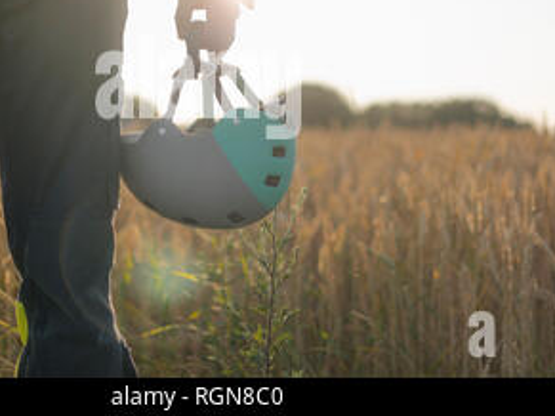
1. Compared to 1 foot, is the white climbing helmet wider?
no
